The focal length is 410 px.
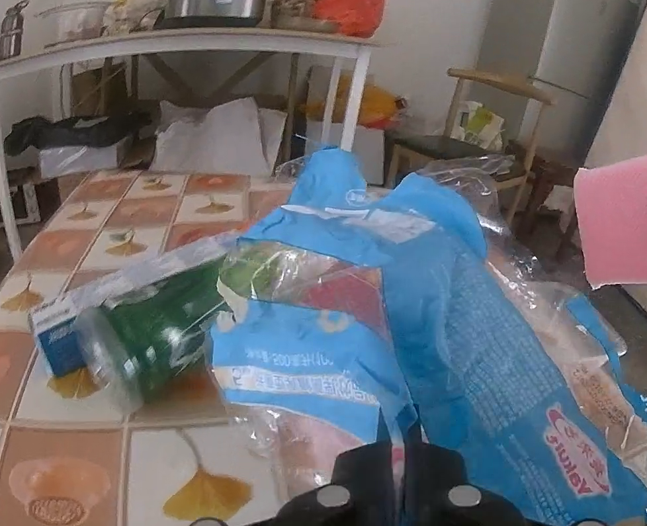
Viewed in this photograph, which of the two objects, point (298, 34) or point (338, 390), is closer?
point (338, 390)

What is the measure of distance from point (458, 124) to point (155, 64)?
163.7cm

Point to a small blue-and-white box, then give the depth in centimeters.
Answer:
(57, 334), 23.8 centimeters

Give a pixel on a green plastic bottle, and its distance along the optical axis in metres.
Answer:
[159, 321], 0.230 metres

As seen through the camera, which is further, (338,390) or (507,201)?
(507,201)

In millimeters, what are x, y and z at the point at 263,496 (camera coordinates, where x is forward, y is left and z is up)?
(198, 38, -126)

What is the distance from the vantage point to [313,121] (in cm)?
189.8

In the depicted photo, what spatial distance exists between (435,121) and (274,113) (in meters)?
1.206

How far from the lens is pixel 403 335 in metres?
0.127

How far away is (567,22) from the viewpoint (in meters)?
1.476

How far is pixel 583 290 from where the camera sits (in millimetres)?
1428

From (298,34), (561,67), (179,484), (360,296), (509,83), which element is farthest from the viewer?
(561,67)

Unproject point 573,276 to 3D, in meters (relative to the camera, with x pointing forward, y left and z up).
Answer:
(1.504, -1.049, -0.034)

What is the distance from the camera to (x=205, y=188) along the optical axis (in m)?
0.597

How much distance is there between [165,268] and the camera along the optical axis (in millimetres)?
303

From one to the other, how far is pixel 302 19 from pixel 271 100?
82.3 cm

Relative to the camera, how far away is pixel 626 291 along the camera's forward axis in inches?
56.18

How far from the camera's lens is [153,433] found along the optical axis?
0.746 ft

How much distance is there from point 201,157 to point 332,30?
71.7cm
